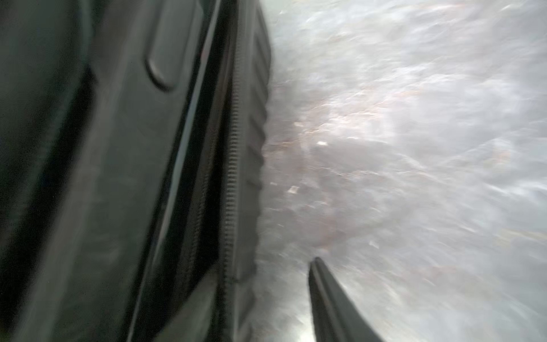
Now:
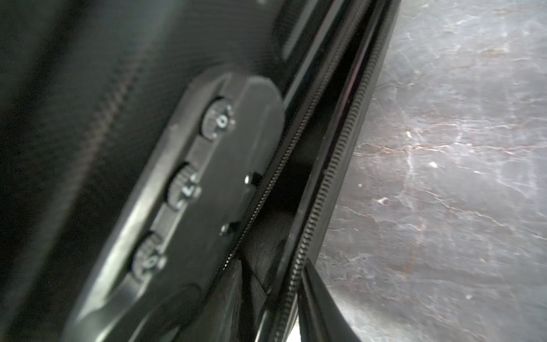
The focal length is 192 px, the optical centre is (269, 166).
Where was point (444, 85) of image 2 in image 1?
[311, 74]
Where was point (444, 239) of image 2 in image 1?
[343, 203]
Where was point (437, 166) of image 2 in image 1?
[323, 143]
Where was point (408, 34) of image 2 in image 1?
[275, 39]
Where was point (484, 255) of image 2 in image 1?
[373, 203]
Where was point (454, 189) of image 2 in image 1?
[340, 158]
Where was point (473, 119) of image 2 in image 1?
[337, 95]
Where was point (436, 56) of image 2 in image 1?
[299, 52]
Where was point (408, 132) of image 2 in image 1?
[296, 123]
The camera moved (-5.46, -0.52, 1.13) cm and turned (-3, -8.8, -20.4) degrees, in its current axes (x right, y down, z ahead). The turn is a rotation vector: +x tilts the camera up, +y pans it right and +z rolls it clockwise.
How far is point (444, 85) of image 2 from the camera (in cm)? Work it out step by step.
Match in image 1: (311, 74)
Lens distortion: small, but non-square pixels can throw off triangulation
Estimated depth ≈ 17.1 cm
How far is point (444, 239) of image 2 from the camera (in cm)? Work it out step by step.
Match in image 1: (343, 203)
Lens distortion: small
With the camera's turn undone = (343, 203) rotated by (3, 8.8, 20.4) degrees = (360, 225)
Parallax in x = 360 − 444 = -84 px
Pixels from centre = 360 − 269 = 91 px
Depth = (focal length × move right − pixels from centre × move ahead) ÷ parallax = (192 × (-5.46) − 91 × 1.13) ÷ (-84) = (-1048.32 − 102.83) ÷ (-84) = -1151.15 ÷ (-84) = 13.7 cm
